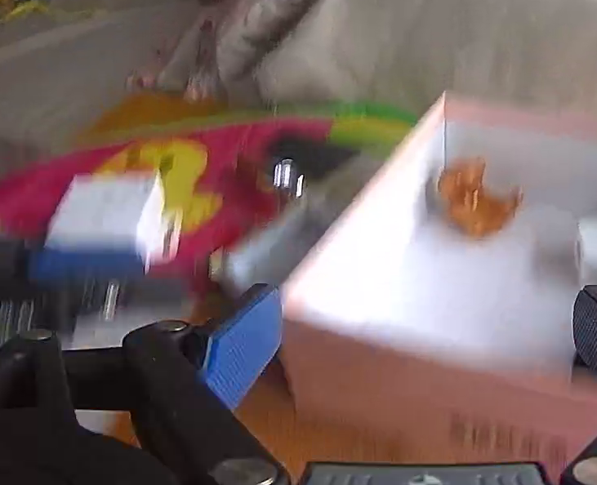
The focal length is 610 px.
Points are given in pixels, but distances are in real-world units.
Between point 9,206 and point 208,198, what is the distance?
16.8cm

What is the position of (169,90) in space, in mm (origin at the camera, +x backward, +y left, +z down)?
(-773, 174, -193)

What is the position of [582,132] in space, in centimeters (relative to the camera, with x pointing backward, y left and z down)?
(-32.6, -16.6, -6.3)

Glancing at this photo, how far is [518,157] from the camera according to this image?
0.354 metres

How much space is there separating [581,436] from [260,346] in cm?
14.4

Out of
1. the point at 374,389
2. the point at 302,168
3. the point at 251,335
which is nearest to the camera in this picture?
the point at 251,335

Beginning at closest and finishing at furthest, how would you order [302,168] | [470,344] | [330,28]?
[470,344], [302,168], [330,28]

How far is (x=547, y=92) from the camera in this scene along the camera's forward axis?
0.424 metres

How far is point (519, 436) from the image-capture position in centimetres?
21.6

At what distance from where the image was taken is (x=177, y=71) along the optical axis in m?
0.781

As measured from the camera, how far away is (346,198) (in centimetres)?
36.5

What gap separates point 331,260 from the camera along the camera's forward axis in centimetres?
27.4

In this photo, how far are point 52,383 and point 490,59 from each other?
0.425 m

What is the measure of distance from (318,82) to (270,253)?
0.222 meters

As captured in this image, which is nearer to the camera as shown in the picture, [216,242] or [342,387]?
[342,387]

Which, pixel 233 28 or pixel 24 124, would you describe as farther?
pixel 24 124

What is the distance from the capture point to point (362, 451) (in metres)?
0.261

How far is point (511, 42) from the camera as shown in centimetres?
41.6

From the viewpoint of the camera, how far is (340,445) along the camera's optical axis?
10.45 inches

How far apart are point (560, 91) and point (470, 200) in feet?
0.467

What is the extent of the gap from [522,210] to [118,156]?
32.2 centimetres

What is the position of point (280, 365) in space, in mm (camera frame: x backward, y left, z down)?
(-306, 10, 62)

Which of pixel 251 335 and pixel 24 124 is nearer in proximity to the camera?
pixel 251 335
